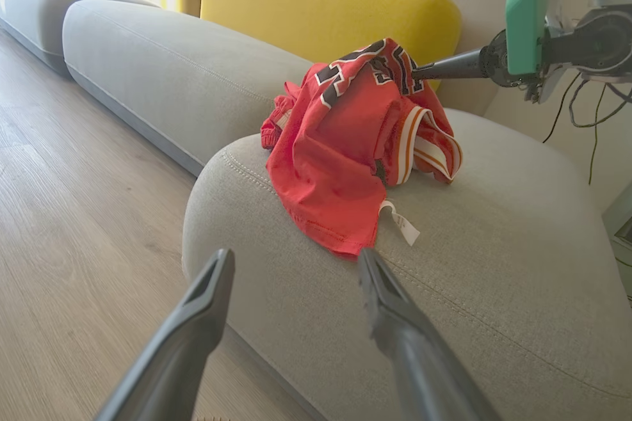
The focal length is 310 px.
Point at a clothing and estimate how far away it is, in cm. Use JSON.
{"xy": [339, 154], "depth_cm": 33.6}
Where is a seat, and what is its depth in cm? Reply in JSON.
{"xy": [473, 269], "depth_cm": 31.9}
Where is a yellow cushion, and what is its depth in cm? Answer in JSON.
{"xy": [332, 19], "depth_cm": 110.1}
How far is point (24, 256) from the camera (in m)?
0.601
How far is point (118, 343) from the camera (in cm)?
51.4
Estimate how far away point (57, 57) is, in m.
1.299
